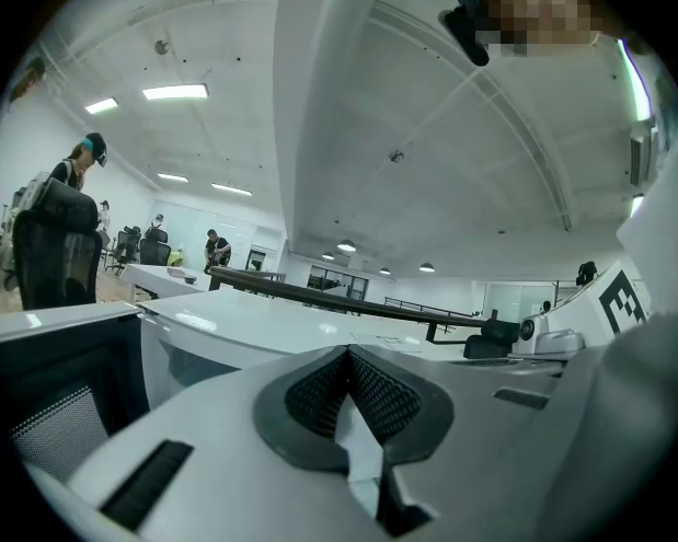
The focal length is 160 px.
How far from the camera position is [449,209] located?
3.154 m

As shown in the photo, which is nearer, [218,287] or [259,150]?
[218,287]

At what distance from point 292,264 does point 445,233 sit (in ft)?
16.896

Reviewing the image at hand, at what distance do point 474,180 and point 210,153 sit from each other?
553.7cm

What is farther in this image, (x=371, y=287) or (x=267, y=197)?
(x=371, y=287)

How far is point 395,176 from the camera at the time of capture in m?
2.736

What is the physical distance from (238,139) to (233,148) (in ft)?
1.067

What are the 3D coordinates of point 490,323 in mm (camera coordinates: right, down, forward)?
(1033, 369, 868)

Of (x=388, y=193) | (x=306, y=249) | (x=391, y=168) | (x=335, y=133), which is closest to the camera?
(x=335, y=133)

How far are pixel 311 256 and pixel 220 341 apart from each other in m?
6.160

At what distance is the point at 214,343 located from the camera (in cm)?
13.0

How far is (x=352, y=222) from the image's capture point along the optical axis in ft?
15.046

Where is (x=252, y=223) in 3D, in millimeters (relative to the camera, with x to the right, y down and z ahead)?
(-2472, -1334, 4327)

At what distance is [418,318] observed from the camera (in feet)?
3.725

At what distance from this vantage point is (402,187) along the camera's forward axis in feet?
9.736

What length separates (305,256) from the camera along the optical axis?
20.299ft

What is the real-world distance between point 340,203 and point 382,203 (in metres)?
1.040

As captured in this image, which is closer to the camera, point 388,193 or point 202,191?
point 388,193

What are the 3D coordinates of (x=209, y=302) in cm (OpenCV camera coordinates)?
(-19.1, 4.8, 20.9)

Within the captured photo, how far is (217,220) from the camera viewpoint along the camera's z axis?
3.898m

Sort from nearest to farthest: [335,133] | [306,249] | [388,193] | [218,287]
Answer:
[218,287]
[335,133]
[388,193]
[306,249]

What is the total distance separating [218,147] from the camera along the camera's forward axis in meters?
2.605

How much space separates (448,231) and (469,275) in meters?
2.050
